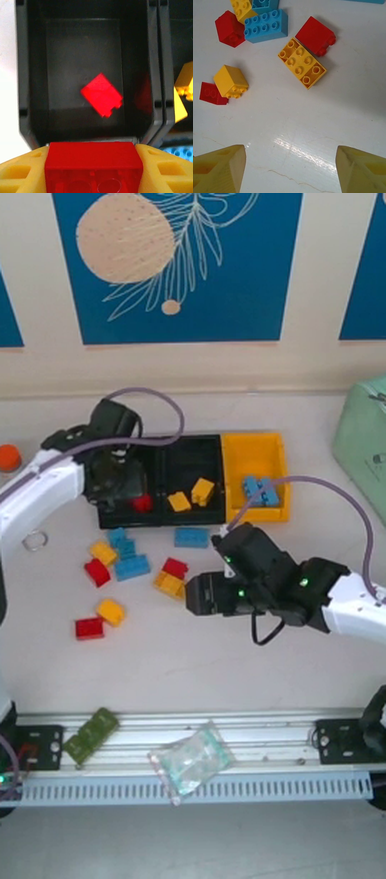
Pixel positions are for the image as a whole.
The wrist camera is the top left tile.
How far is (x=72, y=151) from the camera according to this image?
2.92 inches

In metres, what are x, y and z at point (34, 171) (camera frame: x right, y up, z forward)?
(-0.026, -0.031, 0.064)

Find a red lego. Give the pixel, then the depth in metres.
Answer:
[93, 169], 0.068 metres

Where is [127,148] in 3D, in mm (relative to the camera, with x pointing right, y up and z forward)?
(15, -26, 79)

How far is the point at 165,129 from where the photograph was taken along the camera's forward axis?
14.6 centimetres

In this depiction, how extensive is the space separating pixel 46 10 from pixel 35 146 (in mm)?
152

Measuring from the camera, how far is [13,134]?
0.20m

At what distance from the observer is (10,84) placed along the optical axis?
0.20m

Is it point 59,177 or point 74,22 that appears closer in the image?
point 59,177

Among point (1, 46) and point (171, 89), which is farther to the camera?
point (1, 46)

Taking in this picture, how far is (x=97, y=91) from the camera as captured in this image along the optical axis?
177 millimetres

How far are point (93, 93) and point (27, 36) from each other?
0.281 feet

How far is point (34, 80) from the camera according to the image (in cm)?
14.1

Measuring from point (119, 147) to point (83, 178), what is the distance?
0.02 m

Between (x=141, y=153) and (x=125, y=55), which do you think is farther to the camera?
(x=125, y=55)

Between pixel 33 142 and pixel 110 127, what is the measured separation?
10.1 centimetres

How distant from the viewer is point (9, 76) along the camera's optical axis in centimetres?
19.6

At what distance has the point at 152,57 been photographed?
13.9 centimetres
